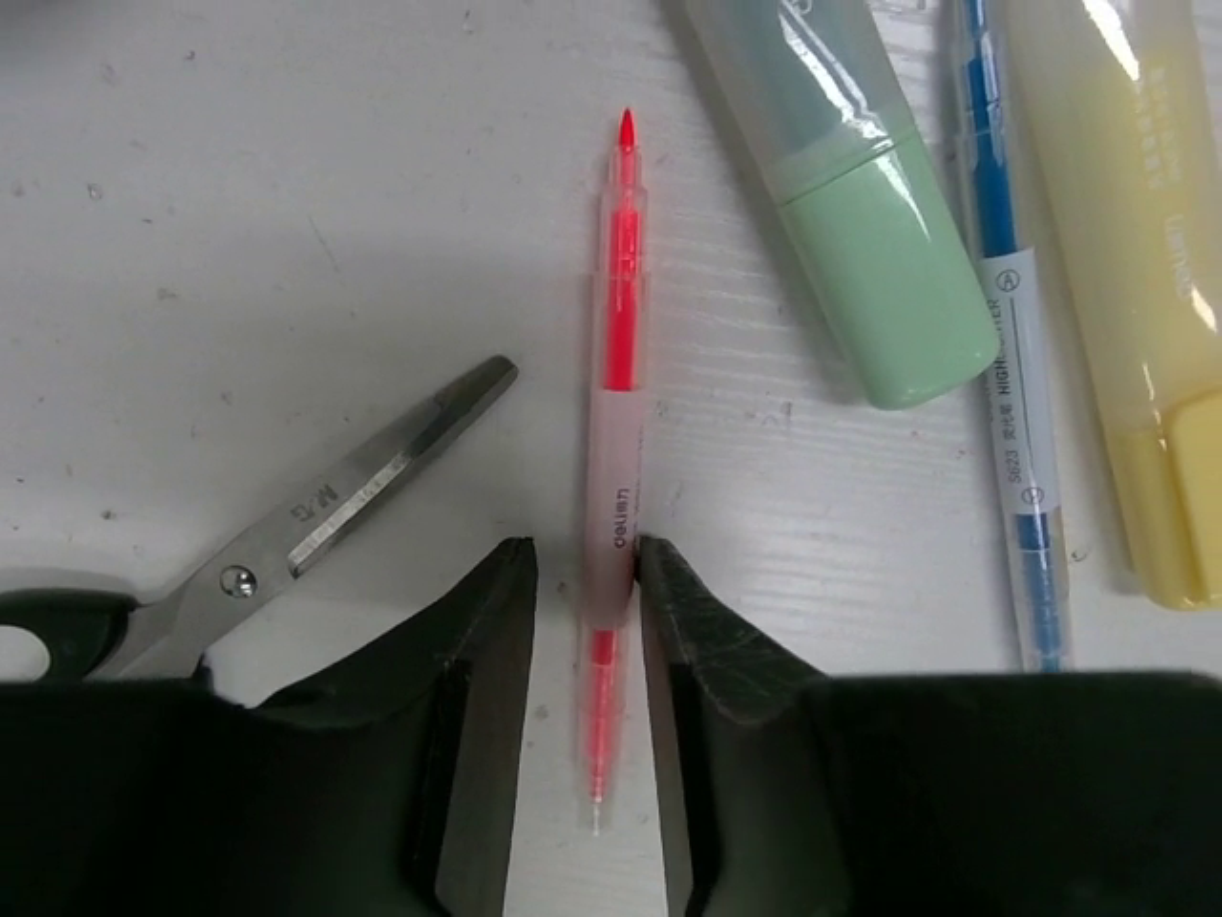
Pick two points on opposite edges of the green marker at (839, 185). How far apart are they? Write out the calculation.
True size: about 2.3 cm
Endpoints: (779, 213), (926, 147)
Apparent size = sqrt((926 - 779)^2 + (213 - 147)^2) = 161 px
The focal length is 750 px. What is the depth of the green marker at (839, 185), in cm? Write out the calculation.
Distance = focal length * true size / apparent size = 750 * 2.3 / 161 = 10.7 cm
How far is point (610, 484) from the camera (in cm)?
14.2
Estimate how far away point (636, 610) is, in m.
0.155
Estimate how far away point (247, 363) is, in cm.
14.0
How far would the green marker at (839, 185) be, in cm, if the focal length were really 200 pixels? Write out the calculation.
Distance = focal length * true size / apparent size = 200 * 2.3 / 161 = 2.9 cm
